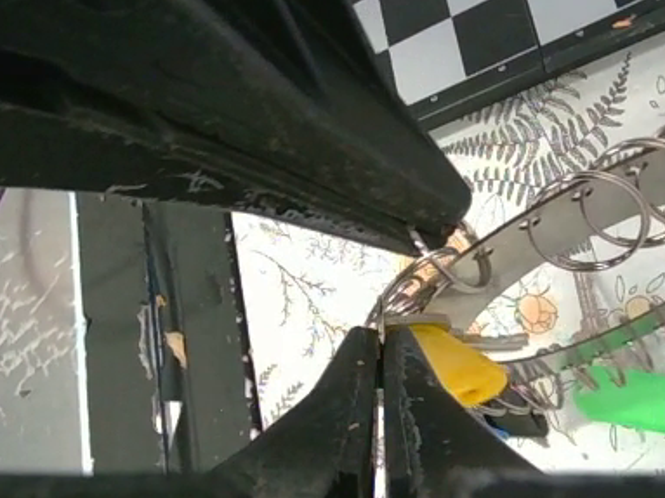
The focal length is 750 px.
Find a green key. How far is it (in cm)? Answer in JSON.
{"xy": [657, 401], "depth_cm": 28.1}
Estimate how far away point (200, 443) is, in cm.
40.3
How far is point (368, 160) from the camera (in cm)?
12.3
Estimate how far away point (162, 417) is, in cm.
41.8
